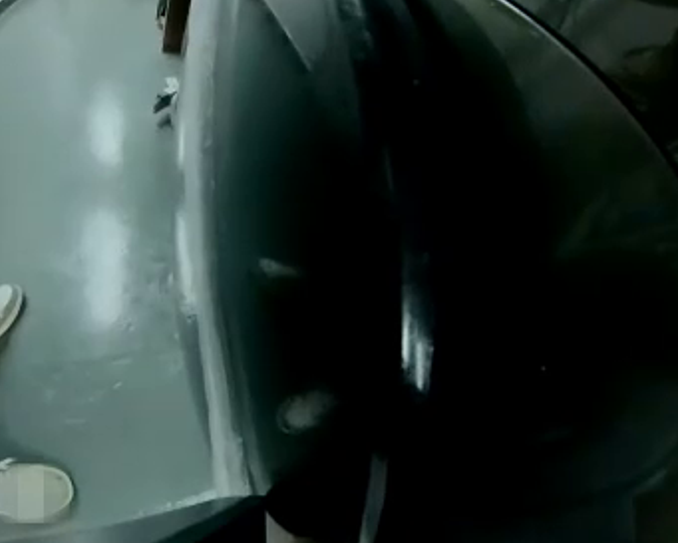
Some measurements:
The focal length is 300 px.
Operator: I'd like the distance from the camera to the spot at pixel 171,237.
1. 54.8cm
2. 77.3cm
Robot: 2
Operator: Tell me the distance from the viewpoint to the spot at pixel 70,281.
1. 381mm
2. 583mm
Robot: 2
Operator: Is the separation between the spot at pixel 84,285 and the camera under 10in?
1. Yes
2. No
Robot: 2
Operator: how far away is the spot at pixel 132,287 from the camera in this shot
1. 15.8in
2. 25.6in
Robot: 2
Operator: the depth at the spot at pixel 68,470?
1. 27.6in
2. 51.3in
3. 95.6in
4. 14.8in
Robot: 4
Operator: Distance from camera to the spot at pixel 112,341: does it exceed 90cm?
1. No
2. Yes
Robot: 1
